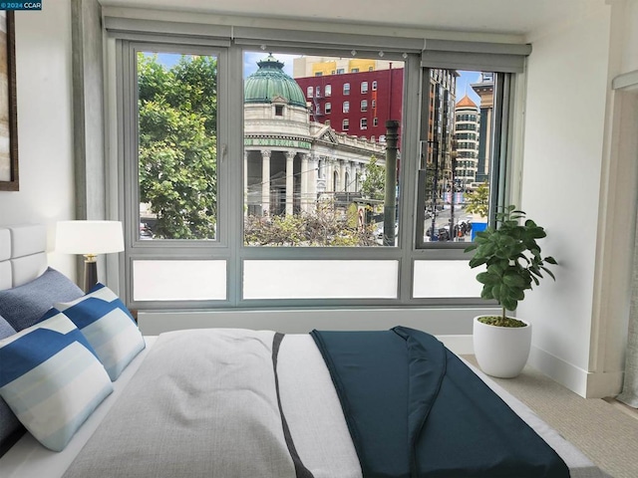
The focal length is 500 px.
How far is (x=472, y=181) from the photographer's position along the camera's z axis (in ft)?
14.4

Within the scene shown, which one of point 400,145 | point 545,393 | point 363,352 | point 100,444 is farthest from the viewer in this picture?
point 400,145

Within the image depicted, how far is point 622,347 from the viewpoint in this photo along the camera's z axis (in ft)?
11.2

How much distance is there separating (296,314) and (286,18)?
231 cm

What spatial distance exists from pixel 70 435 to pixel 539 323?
11.2ft

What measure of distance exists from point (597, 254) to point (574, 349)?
0.70 m

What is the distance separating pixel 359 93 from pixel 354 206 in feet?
3.12

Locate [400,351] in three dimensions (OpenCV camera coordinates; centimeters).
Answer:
(39, 54, 244)

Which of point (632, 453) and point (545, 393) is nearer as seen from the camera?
point (632, 453)

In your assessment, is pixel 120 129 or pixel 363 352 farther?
pixel 120 129

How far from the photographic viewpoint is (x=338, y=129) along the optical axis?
4273 mm

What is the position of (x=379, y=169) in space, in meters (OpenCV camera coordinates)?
(0.51, -0.59, 4.27)

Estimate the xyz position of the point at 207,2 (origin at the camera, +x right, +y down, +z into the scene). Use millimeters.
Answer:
(-778, -1656, 3516)

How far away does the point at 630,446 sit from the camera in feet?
8.93

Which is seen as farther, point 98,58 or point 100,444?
point 98,58

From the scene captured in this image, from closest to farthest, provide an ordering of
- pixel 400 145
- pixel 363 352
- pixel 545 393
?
pixel 363 352 < pixel 545 393 < pixel 400 145

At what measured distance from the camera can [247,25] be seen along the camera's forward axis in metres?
3.83

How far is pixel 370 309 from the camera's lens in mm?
4199

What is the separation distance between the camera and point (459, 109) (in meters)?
4.29

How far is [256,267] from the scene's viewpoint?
416cm

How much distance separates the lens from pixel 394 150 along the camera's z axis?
4.25m

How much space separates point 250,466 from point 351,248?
293cm

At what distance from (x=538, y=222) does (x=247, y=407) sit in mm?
3096
